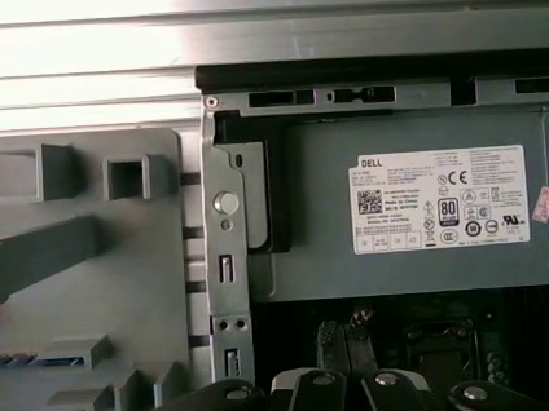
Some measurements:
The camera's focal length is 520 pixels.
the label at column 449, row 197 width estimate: 4 cm
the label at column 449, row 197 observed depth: 22 cm
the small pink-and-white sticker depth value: 22 cm
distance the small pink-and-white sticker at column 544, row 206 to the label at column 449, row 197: 4 cm
